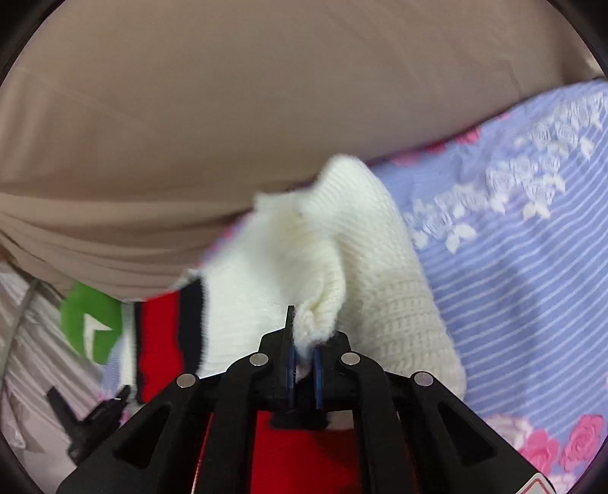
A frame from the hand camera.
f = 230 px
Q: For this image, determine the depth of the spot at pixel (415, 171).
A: 18.2 centimetres.
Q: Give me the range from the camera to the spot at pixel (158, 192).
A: 18.8 centimetres.
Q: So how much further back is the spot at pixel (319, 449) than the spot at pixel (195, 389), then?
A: 4.5 centimetres.
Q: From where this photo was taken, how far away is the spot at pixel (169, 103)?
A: 11.8 centimetres.
